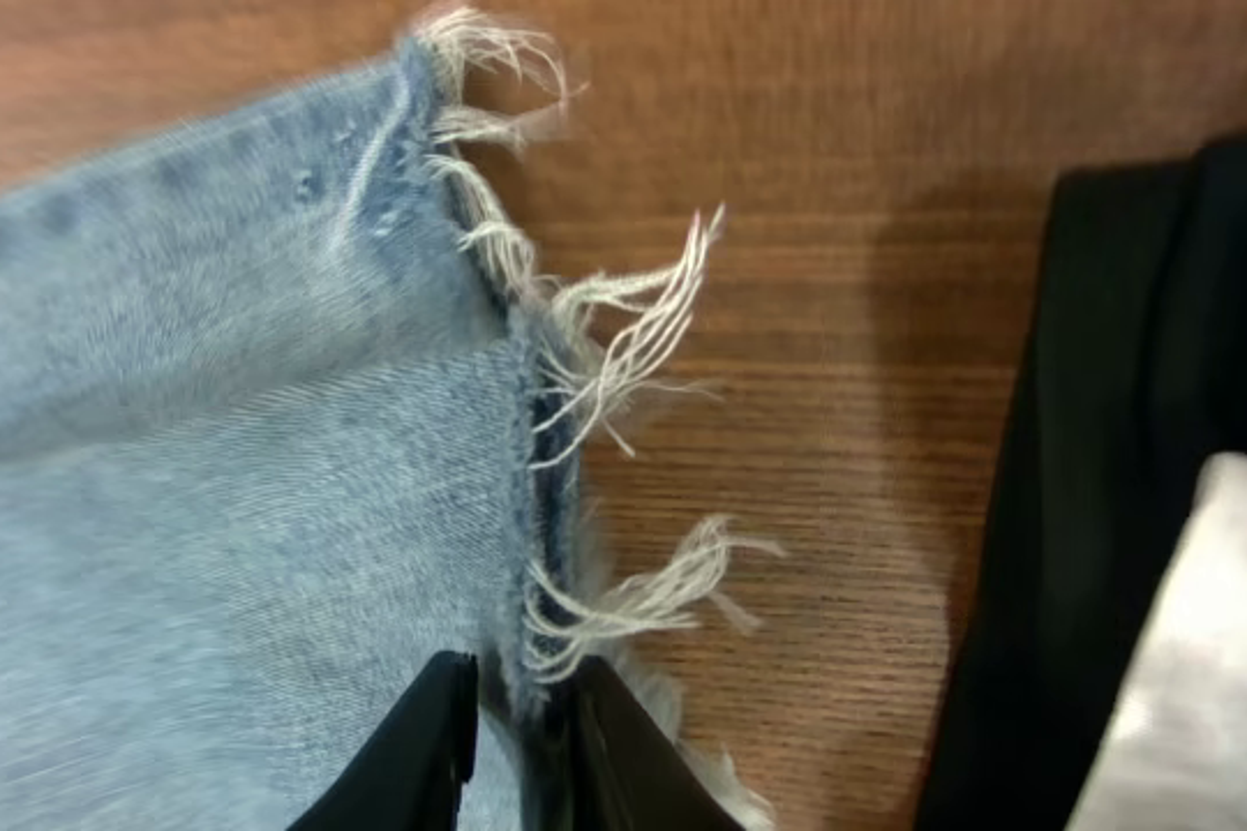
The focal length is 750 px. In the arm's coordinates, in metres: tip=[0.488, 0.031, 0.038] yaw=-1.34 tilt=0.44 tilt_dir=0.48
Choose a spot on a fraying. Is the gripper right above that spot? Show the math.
Fraying: at (645, 603)
Going straight down, the gripper lands at: (541, 611)
Offset right in the image ≈ 0.018 m
Offset up in the image ≈ 0.000 m
Image right, in the arm's axes = (cos(yaw), sin(yaw)) = (cos(-1.34), sin(-1.34)) = (0.229, -0.973)
Image up, in the arm's axes = (-sin(yaw), cos(yaw)) = (0.973, 0.229)
Move = offset right * image right + offset up * image up = 0.018 * (0.229, -0.973) + 0.000 * (0.973, 0.229) = (0.004, -0.018) m
Target = tip + move = (0.488, 0.031) + (0.004, -0.018) = (0.492, 0.013) m
Length of the move = sqrt(0.004^2 + (-0.018)^2) = 0.018 m
Lined up (within 0.02 m)? 0.018 < 0.02, so yes
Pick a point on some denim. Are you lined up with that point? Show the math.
Denim: at (167, 497)
Going straight down, the gripper lands at: (541, 611)
Offset right in the image ≈ -0.074 m
Offset up in the image ≈ 0.017 m
Image right, in the arm's axes = (cos(yaw), sin(yaw)) = (cos(-1.34), sin(-1.34)) = (0.229, -0.973)
Image up, in the arm's axes = (-sin(yaw), cos(yaw)) = (0.973, 0.229)
Move = offset right * image right + offset up * image up = -0.074 * (0.229, -0.973) + 0.017 * (0.973, 0.229) = (0.000, 0.076) m
Target = tip + move = (0.488, 0.031) + (0.000, 0.076) = (0.488, 0.107) m
Length of the move = sqrt(0.000^2 + 0.076^2) = 0.076 m
Lined up (within 0.02 m)? 0.076 >= 0.02, so no
